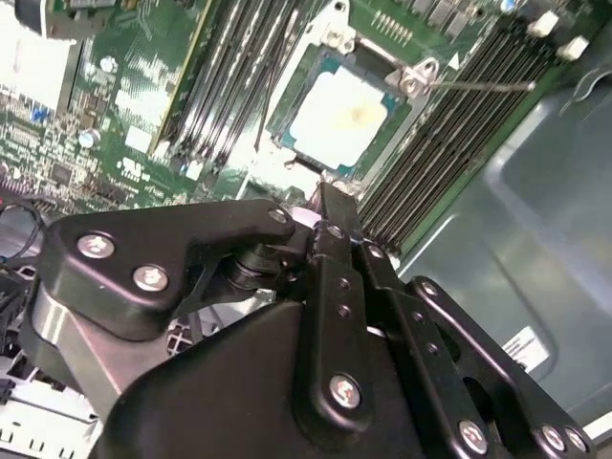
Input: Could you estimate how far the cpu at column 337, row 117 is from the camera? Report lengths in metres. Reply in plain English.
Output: The distance between the camera and the cpu at column 337, row 117 comes out to 0.207 m.
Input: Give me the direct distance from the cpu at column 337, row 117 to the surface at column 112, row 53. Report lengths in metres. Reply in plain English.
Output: The straight-line distance between the cpu at column 337, row 117 and the surface at column 112, row 53 is 0.124 m.
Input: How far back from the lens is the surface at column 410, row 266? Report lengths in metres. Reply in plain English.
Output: Measured from the camera, the surface at column 410, row 266 is 0.256 m away.
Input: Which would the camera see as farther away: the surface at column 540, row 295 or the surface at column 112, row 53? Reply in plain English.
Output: Measured from the camera, the farther of the surface at column 540, row 295 and the surface at column 112, row 53 is the surface at column 112, row 53.
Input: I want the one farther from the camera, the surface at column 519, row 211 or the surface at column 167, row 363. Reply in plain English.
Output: Checking the surface at column 519, row 211 against the surface at column 167, row 363, the farther from the camera turns out to be the surface at column 519, row 211.
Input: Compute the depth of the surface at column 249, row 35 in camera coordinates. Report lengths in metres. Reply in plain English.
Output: From the lens, the surface at column 249, row 35 is about 0.193 m away.
